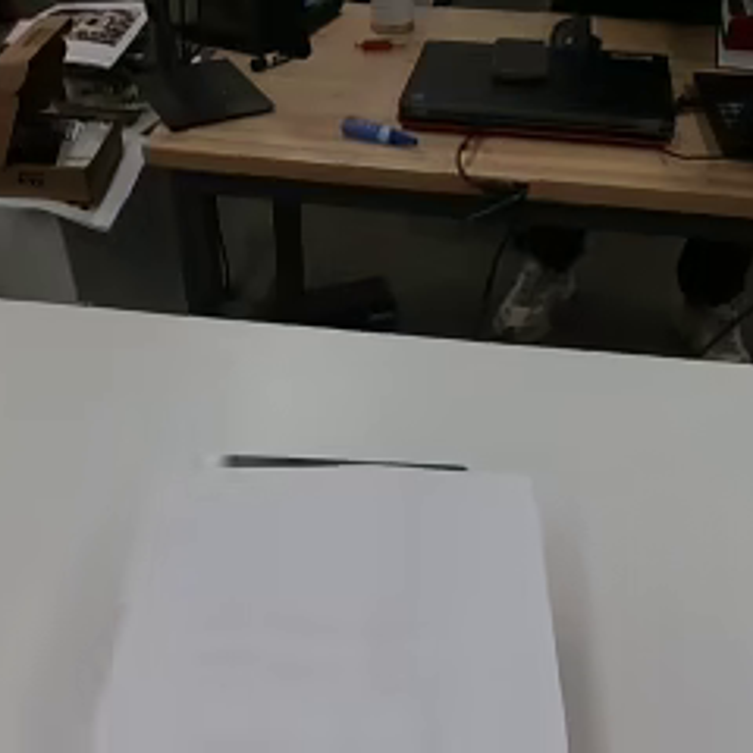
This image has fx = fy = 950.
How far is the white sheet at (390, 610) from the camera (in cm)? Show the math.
Actual size ≈ 21.4 cm
Edge pixels: (127, 610), (550, 610)
Size in the image = 550 - 127 = 423 px
Distance = focal length × actual size / size in the image = 950 × 21.4 / 423 = 48.1 cm
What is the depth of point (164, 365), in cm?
79.7
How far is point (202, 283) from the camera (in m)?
1.526
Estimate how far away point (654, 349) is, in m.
2.115
